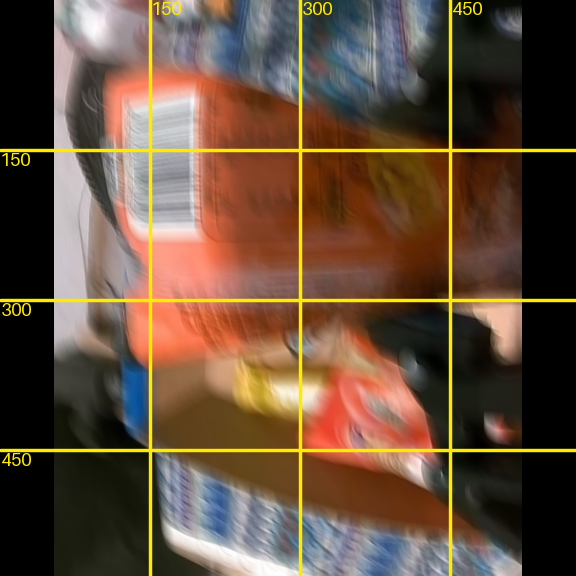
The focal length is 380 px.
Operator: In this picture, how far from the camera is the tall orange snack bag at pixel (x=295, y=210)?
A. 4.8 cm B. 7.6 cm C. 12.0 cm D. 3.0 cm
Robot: B
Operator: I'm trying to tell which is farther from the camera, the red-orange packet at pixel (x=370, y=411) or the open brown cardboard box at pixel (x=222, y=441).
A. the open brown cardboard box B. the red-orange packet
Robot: A
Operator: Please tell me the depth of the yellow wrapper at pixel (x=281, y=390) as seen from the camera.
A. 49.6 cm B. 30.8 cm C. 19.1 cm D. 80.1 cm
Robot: B
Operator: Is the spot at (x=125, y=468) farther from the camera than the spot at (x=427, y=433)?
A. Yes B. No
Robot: A
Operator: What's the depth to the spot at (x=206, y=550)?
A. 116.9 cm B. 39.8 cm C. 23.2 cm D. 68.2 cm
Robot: B
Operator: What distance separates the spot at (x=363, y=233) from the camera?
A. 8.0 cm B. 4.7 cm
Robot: A
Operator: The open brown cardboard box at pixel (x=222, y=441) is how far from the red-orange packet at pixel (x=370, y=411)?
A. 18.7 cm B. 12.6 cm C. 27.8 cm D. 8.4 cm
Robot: B
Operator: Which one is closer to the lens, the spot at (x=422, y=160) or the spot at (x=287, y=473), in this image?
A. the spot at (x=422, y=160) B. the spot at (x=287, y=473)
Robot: A
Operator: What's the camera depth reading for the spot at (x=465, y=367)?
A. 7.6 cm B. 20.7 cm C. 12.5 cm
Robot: A
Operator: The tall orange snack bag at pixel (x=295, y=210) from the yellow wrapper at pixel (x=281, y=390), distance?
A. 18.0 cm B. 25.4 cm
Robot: B
